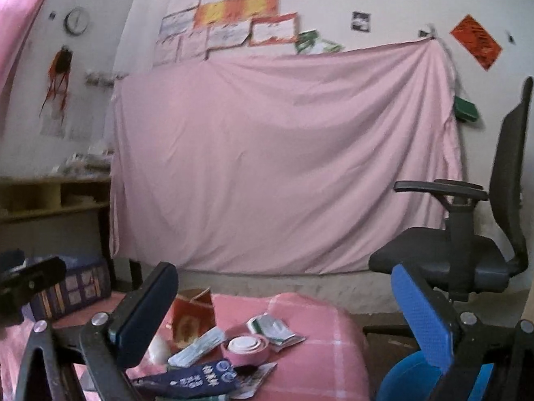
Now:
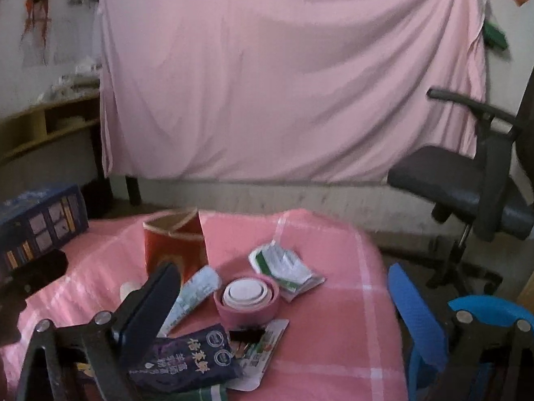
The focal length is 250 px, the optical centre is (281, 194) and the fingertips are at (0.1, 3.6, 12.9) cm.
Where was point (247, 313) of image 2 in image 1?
[245, 355]
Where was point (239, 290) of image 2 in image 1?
[240, 341]
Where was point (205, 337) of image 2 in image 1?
[216, 365]
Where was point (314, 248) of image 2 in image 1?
[298, 318]
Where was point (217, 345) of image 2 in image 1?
[224, 369]
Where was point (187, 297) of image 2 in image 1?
[201, 345]
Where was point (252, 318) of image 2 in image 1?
[249, 359]
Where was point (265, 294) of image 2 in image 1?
[259, 344]
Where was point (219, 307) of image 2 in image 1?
[225, 352]
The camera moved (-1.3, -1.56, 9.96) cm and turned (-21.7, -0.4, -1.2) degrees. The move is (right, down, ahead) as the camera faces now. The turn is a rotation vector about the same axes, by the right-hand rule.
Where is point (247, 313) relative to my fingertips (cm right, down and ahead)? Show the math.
In image 1: (245, 355)
Lens distortion: too large to triangulate
Depth by eye: about 17.9 cm
Right of the camera: about -2.7 cm
Down from the camera: about 9.4 cm
Offset = (right, down, depth) - fingertips = (-2.7, 9.4, 17.9) - (0.1, 3.6, 12.9) = (-2.8, 5.8, 5.0) cm
Between the fingers? no
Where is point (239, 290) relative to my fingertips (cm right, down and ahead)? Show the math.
In image 1: (240, 341)
Lens distortion: too large to triangulate
Depth by eye: about 20.3 cm
Right of the camera: about -3.7 cm
Down from the camera: about 8.3 cm
Offset = (right, down, depth) - fingertips = (-3.7, 8.3, 20.3) - (0.1, 3.6, 12.9) = (-3.8, 4.7, 7.4) cm
Between the fingers? no
